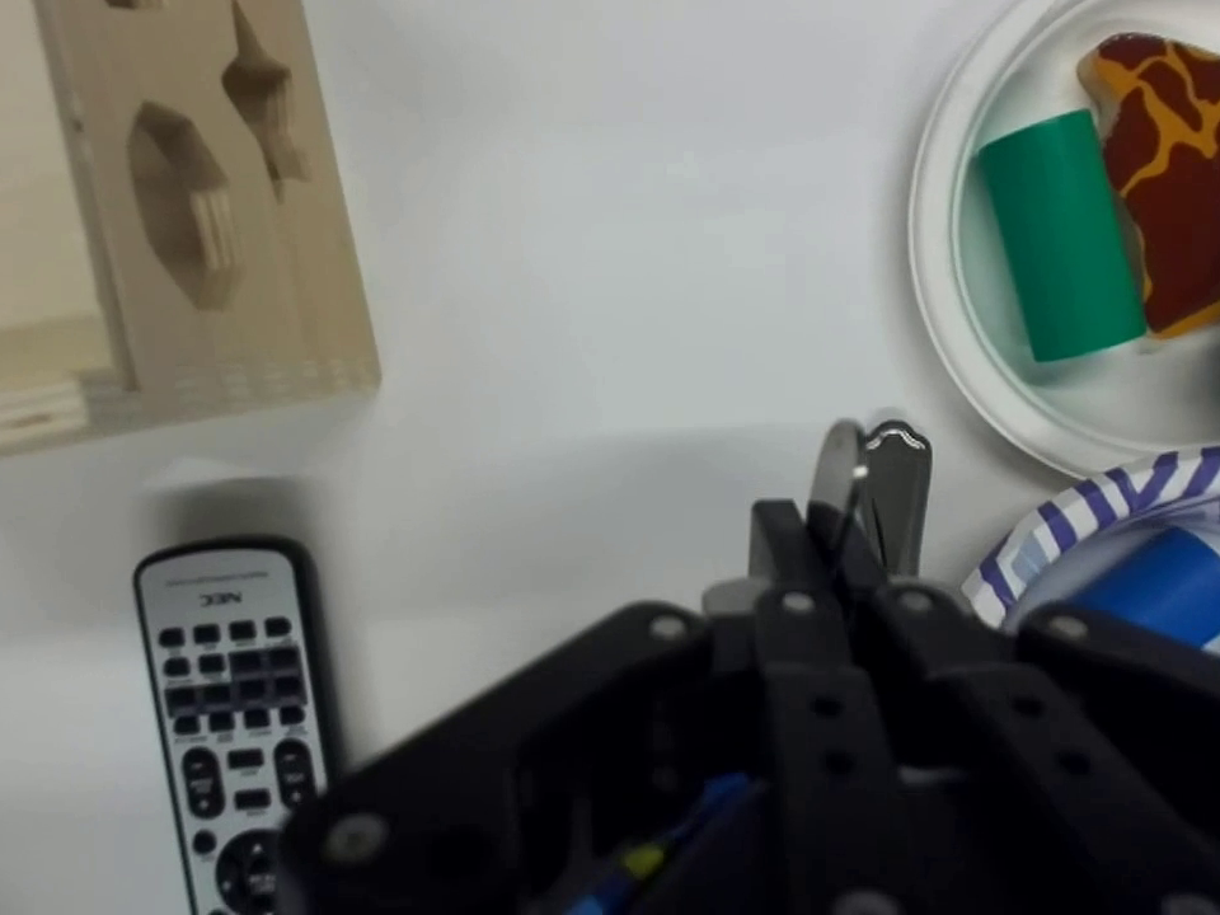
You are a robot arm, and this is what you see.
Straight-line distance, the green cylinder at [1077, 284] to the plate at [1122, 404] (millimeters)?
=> 47 millimeters
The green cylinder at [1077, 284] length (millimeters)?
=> 60 millimeters
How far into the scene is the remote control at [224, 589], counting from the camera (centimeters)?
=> 26.0 centimeters
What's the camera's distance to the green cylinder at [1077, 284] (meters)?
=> 0.241 meters
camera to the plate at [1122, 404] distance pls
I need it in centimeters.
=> 26.8 centimeters
